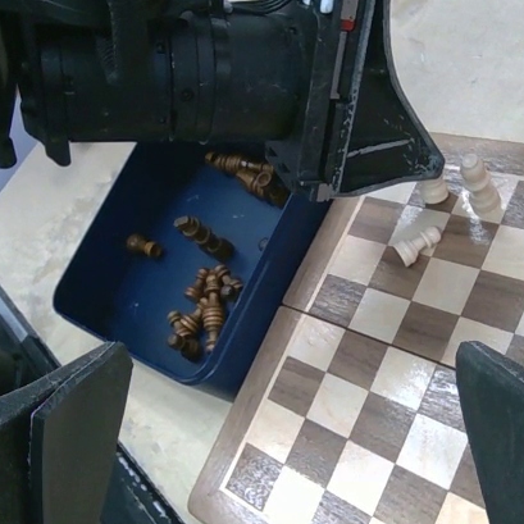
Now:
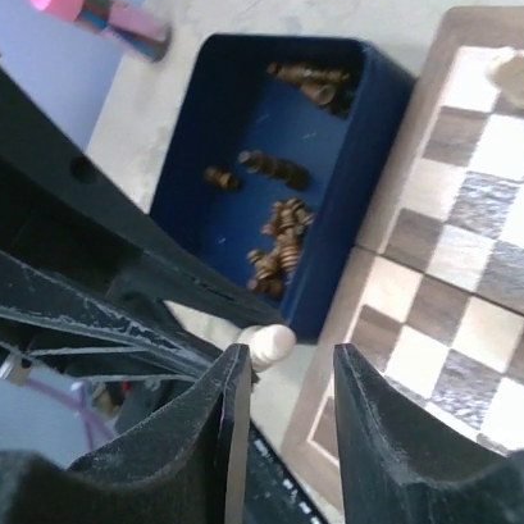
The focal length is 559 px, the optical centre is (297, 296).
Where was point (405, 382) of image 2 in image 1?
[326, 423]
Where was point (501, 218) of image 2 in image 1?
[414, 284]
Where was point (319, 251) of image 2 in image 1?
[252, 304]
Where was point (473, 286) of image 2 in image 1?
[390, 338]
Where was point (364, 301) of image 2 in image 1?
[288, 353]
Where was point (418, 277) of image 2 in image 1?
[341, 331]
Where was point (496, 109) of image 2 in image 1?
[410, 202]
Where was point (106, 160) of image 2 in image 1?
[10, 224]
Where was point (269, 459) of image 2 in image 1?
[168, 521]
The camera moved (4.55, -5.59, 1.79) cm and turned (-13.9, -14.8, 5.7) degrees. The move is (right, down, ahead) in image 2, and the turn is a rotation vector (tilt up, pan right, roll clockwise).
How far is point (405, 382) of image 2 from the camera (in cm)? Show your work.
Match in image 1: (326, 423)
Lens distortion: small
Without the rotation = (326, 423) rotated by (13.9, 14.8, -5.7) degrees = (480, 277)
Disparity in y = 277 - 382 = -105 px
Pixels from centre = 277 - 296 = -19 px
Depth = (focal length * move down - pixels from centre * move ahead) / disparity = (559 * (-5.59) - (-19) * 1.79) / (-105) = (-3124.81 - (-34.01)) / (-105) = -3090.8 / (-105) = 29.4 cm
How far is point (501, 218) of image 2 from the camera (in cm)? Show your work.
Match in image 1: (414, 284)
Lens distortion: small
Without the rotation = (414, 284) rotated by (13.9, 14.8, -5.7) degrees = (577, 115)
Disparity in y = 115 - 218 = -103 px
Pixels from centre = 115 - 296 = -181 px
Depth = (focal length * move down - pixels from centre * move ahead) / disparity = (559 * (-5.59) - (-181) * 1.79) / (-103) = (-3124.81 - (-323.99)) / (-103) = -2800.82 / (-103) = 27.2 cm
